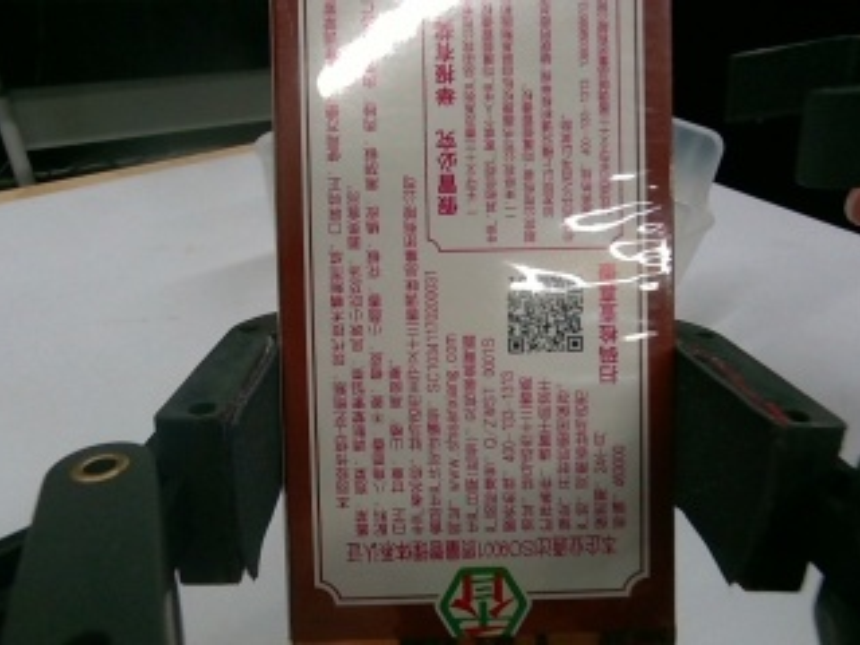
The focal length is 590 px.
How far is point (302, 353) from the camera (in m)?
0.079
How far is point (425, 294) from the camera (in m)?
0.078
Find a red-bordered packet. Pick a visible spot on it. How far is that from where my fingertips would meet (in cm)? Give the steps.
Where the fingertips would meet: at (461, 361), depth ≈ 11.4 cm
Red-bordered packet: at (471, 130), depth ≈ 7.7 cm
Ahead = object depth − fingertip depth = 7.7 − 11.4 = -3.7 cm
Right of the fingertips ≈ -0.2 cm
Down from the fingertips ≈ -3.3 cm
Total distance = √(ahead² + right² + down²) = √((-3.7)² + (-0.2)² + (-3.3)²) = 5.0 cm
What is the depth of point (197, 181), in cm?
44.0
